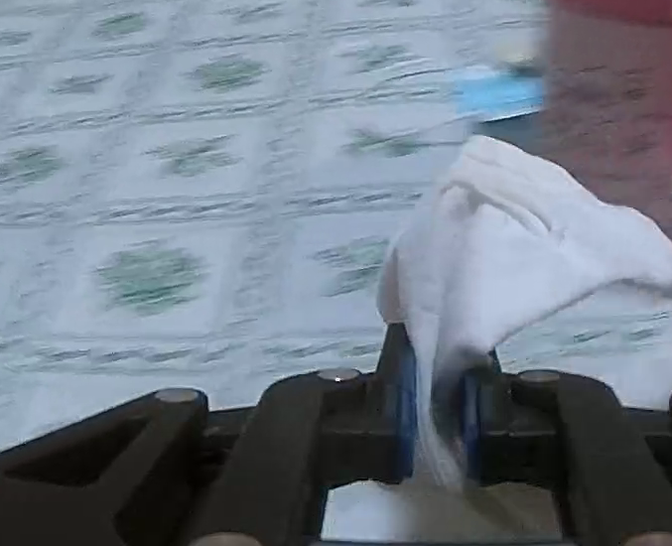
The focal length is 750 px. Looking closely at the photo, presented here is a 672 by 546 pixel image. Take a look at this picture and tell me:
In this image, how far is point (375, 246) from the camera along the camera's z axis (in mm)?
309

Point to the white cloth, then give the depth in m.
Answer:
(543, 248), 0.124 m

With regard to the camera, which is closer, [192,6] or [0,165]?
[0,165]

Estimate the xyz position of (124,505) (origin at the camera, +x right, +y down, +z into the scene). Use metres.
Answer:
(-0.022, 0.024, 0.071)

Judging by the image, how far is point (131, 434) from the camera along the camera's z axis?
90 mm

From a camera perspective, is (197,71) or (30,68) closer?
(197,71)

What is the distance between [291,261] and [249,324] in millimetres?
36

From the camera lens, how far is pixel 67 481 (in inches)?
3.28

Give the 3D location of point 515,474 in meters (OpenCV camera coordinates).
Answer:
(0.023, 0.027, 0.094)

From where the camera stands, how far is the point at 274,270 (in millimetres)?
306

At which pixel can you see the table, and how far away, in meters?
(67, 149), 0.397 meters

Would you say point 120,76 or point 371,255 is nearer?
point 371,255

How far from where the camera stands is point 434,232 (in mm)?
129

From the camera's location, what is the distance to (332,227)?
1.050 ft

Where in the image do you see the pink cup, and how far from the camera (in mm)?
(647, 50), 222 mm

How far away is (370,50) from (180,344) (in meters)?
0.233

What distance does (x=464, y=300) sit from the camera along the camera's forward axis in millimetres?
117

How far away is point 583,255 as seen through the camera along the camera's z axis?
12.5 cm

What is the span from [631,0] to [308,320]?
16.5 centimetres

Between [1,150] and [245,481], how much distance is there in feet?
1.289
